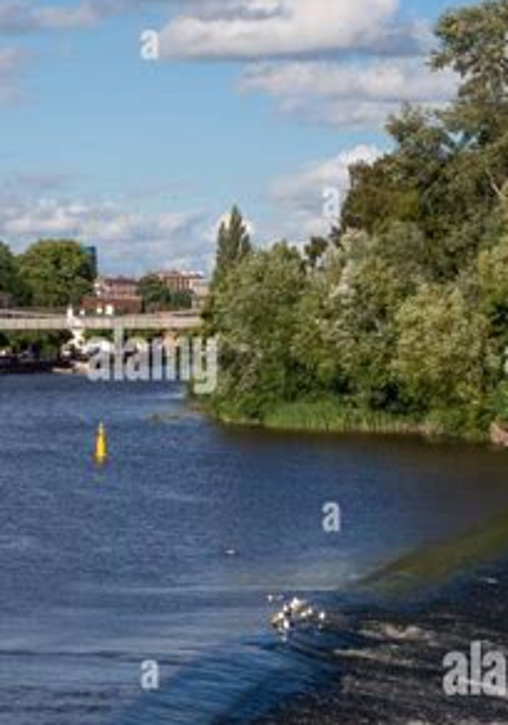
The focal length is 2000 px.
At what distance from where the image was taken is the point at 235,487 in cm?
6175

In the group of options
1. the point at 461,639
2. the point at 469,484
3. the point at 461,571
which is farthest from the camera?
the point at 469,484

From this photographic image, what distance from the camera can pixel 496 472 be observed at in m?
67.7

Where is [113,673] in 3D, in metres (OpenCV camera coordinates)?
(-2.07, 4.58, 29.32)

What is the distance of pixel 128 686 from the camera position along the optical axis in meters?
28.3

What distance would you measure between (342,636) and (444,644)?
1.70m

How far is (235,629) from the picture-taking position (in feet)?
111

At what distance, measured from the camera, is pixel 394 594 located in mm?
38173

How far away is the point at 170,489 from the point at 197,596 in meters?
23.1

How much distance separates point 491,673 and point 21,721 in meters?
7.70

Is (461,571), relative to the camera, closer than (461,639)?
No

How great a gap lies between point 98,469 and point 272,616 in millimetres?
35078

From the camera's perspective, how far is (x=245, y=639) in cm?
3261

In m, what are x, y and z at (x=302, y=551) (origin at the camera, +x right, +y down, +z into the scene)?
(1.10, 4.31, 45.61)

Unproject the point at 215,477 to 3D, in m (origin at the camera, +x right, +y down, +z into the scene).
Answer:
(-1.26, 3.74, 65.32)

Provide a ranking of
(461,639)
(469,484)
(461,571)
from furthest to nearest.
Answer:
(469,484) → (461,571) → (461,639)

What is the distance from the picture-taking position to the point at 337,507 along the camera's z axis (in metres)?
55.6

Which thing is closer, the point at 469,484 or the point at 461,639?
the point at 461,639

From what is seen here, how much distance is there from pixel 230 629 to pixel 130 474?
110 ft

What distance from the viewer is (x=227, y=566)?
42.8 metres

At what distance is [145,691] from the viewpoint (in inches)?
1097

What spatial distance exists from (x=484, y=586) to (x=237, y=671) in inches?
422

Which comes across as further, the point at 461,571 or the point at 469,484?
the point at 469,484
